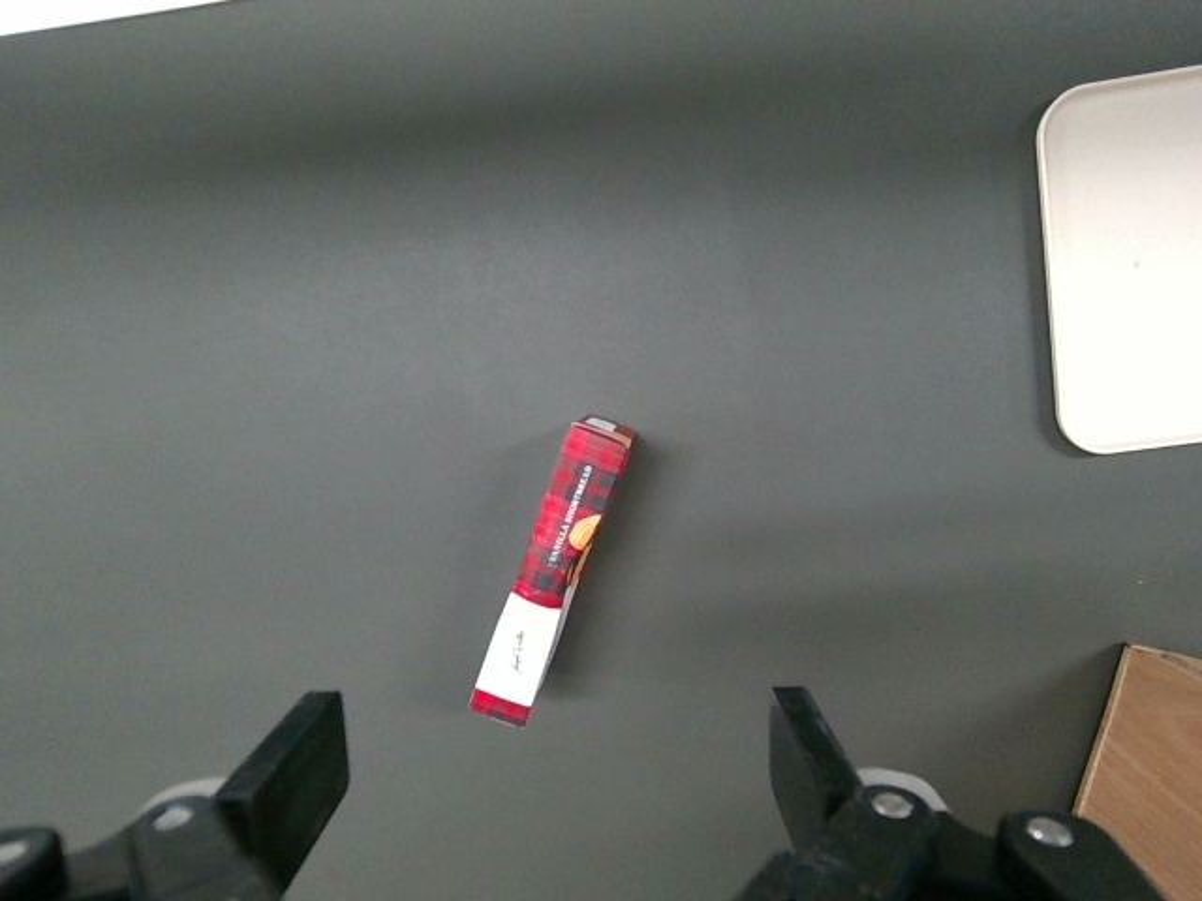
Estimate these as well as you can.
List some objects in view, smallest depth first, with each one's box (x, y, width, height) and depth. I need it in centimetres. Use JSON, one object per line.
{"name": "red plaid box", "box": [470, 417, 165, 309], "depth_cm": 48.1}
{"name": "brown wooden block", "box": [1074, 646, 128, 255], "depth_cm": 52.0}
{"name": "white plastic tray", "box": [1037, 66, 165, 388], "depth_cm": 52.1}

